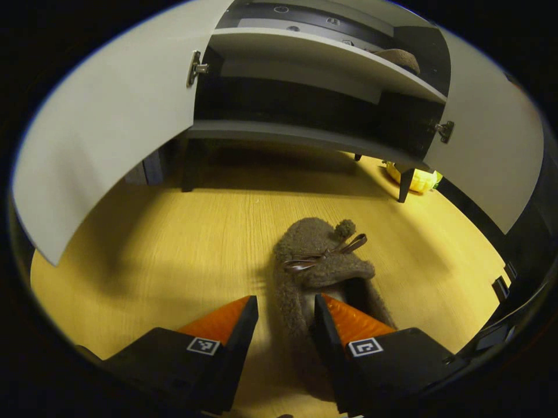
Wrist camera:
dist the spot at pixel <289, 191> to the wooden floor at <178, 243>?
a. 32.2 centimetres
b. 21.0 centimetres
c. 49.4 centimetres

b

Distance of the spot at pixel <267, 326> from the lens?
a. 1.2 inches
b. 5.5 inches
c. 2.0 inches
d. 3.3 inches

b

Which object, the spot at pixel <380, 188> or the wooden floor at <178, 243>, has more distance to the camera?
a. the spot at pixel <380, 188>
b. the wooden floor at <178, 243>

a

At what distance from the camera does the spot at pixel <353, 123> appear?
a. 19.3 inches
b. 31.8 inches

a

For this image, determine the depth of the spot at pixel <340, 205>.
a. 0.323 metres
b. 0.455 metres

a

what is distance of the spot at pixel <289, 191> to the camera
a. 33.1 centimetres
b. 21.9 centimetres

a

